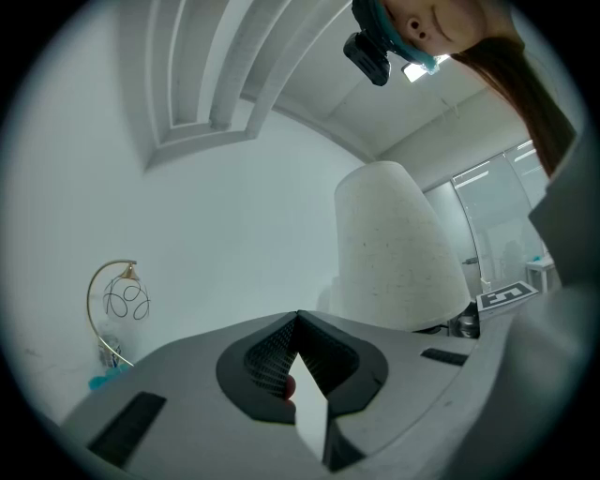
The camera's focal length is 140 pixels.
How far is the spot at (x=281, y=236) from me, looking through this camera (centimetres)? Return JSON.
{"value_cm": 72.8}
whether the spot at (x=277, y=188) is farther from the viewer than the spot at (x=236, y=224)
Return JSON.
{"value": true}
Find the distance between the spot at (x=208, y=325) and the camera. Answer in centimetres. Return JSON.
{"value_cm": 45.0}
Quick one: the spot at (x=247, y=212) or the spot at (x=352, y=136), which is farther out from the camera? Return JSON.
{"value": "spot at (x=352, y=136)"}
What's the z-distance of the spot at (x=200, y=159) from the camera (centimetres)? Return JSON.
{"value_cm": 57.2}
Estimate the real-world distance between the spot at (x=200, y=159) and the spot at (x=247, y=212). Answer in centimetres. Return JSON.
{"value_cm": 38.2}
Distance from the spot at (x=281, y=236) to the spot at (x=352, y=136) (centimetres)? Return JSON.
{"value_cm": 238.2}
